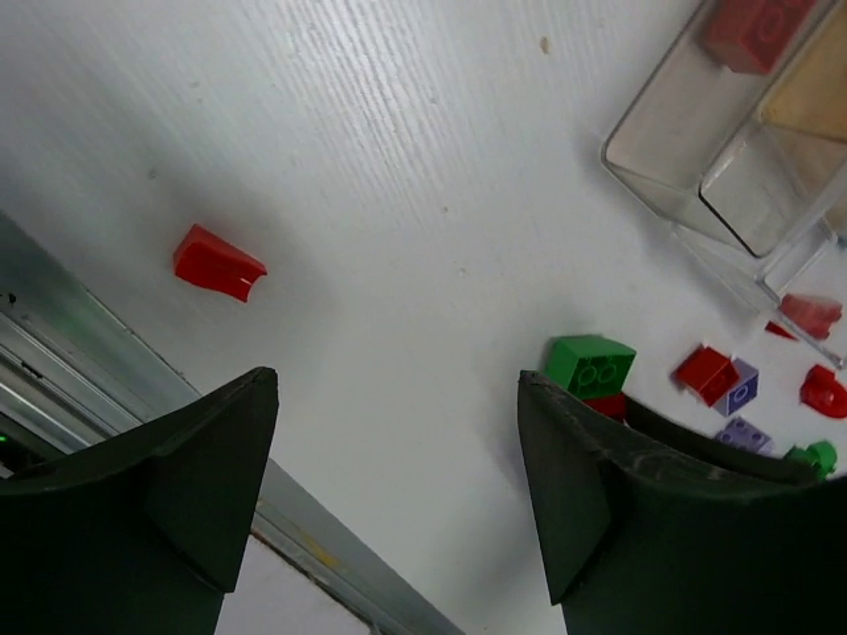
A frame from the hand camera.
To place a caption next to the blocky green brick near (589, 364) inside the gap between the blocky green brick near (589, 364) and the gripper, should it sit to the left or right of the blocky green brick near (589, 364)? Left.
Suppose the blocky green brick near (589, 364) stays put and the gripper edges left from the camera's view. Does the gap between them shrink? No.
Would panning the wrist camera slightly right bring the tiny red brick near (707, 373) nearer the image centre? Yes.
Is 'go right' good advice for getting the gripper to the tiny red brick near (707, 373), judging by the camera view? Yes.
